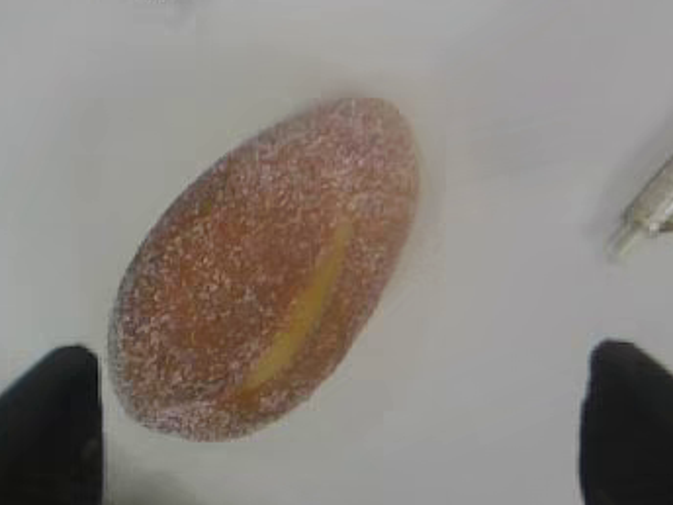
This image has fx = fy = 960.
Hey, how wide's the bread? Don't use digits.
Six centimetres
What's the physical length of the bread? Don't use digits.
Eleven centimetres
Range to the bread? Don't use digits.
Twenty-four centimetres
